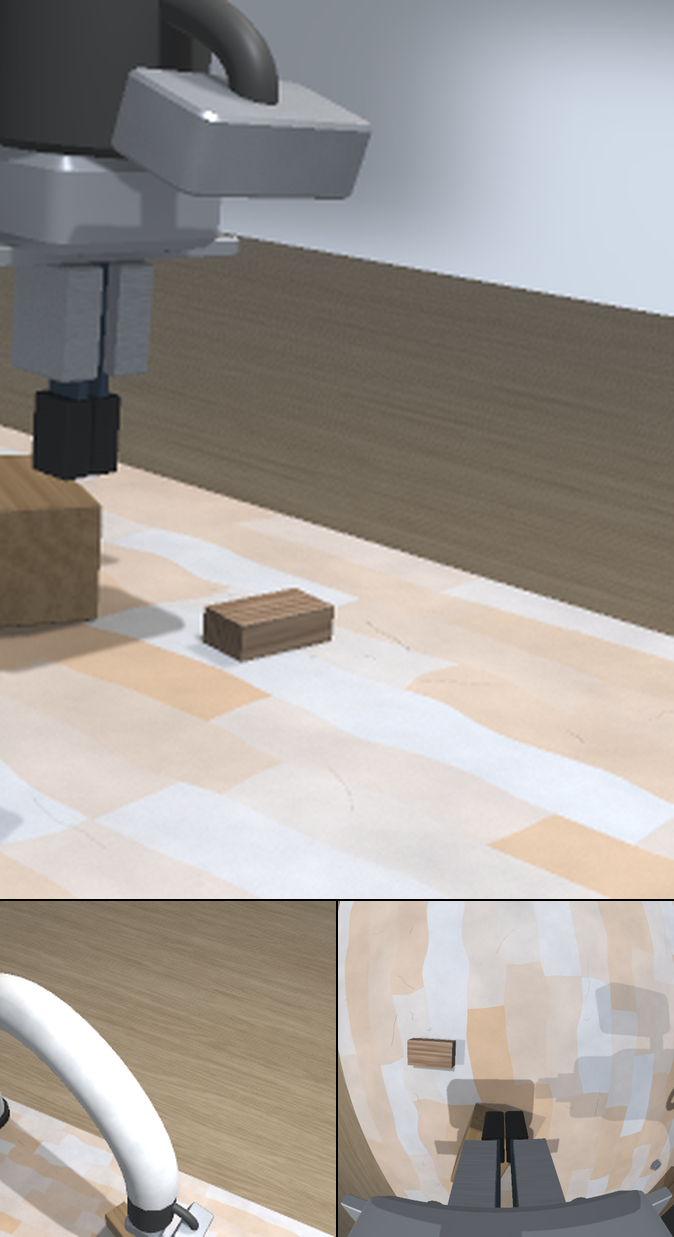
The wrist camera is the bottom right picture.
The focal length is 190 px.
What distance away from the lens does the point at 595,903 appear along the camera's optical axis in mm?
125

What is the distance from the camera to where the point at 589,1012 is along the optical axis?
0.513ft

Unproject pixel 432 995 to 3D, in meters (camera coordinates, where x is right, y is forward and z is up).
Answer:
(-0.062, 0.149, 0.062)

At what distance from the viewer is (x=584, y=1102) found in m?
0.18

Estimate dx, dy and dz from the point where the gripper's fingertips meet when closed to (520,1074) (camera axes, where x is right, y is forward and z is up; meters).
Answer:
(0.013, 0.057, 0.028)

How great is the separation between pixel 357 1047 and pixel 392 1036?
0.05 m

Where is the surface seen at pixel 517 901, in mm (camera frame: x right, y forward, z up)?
(10, 126, 148)

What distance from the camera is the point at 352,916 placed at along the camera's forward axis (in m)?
0.12

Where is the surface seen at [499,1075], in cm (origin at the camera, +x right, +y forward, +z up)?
(-0.6, 17.0, -0.6)

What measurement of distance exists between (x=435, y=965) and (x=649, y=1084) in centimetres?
24.9

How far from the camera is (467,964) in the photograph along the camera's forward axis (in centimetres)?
14.3

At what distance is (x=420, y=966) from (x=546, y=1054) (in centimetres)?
13.5

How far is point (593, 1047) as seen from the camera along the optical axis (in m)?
0.17

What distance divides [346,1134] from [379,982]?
1321 millimetres

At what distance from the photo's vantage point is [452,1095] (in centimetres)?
17.4

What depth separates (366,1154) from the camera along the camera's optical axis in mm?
968

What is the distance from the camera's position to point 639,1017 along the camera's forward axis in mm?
158

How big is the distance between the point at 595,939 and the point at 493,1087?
0.17 meters

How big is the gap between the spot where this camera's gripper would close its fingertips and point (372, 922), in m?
0.22

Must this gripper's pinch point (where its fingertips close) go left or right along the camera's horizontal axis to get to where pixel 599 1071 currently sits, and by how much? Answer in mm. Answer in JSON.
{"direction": "right", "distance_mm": 90}

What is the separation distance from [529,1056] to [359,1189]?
73.79 inches
